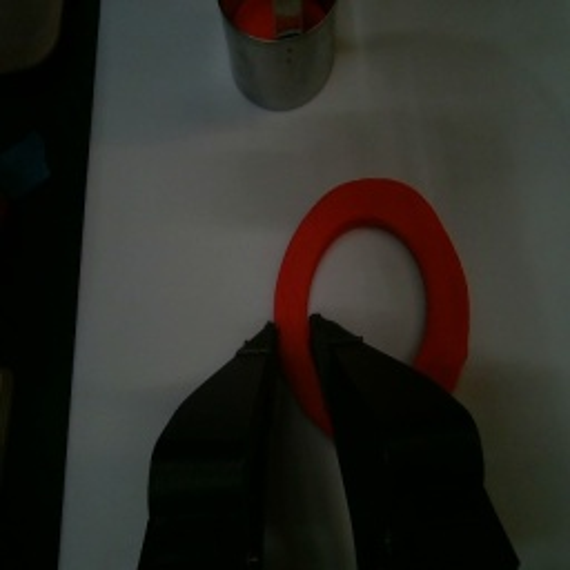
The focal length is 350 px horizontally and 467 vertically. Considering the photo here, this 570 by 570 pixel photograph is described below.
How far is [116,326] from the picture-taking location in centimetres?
14.1

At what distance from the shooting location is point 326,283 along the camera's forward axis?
0.468 ft

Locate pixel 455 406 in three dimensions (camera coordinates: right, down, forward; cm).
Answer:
(3.8, 2.0, 7.8)

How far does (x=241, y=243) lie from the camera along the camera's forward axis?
0.146m

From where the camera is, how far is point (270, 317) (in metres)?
0.140

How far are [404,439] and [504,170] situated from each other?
11.9cm

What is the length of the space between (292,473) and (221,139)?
4.33 inches

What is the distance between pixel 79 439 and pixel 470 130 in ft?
0.619

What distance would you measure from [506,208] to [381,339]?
68 millimetres

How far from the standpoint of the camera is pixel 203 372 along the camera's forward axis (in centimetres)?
13.7

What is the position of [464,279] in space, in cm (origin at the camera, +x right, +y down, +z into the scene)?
(7.0, -0.2, 13.5)

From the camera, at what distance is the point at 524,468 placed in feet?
0.408

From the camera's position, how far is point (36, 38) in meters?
0.157

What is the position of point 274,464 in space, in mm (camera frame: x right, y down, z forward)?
(-4, 50, 130)

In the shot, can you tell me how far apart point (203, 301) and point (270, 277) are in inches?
1.11

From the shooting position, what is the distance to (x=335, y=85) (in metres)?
0.159

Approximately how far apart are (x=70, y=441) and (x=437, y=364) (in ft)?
0.465

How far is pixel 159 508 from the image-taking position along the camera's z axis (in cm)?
6.9
